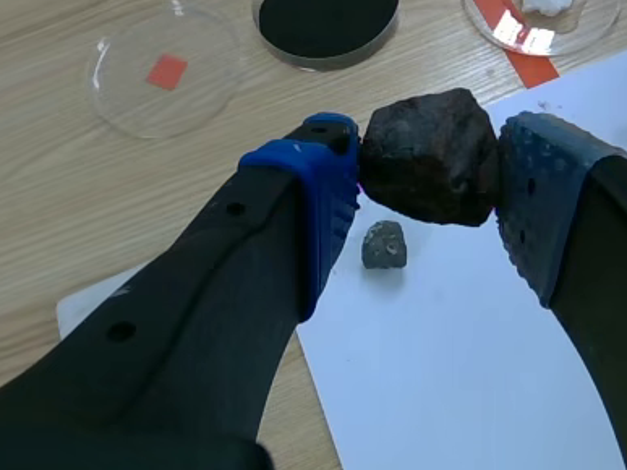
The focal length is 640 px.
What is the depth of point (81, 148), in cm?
35.6
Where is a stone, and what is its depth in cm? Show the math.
Pixel: (428, 154)
Edges: (360, 157), (498, 157)
Apparent span = 498 - 360 = 138 px
Physical span ~ 3.0 cm
Depth = focal length * physical span / apparent span = 640 * 3.0 / 138 = 13.9 cm
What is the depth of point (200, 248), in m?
0.092
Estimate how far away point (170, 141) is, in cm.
35.2
